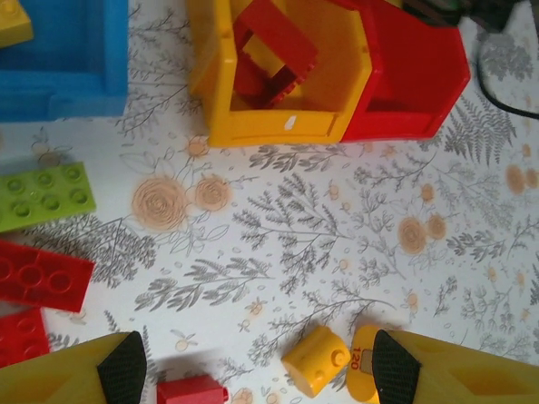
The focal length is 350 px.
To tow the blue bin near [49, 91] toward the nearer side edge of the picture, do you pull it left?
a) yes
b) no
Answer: a)
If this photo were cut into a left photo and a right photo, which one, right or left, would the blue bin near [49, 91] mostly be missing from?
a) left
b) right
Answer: b)
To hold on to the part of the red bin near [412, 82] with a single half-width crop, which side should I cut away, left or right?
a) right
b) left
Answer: b)
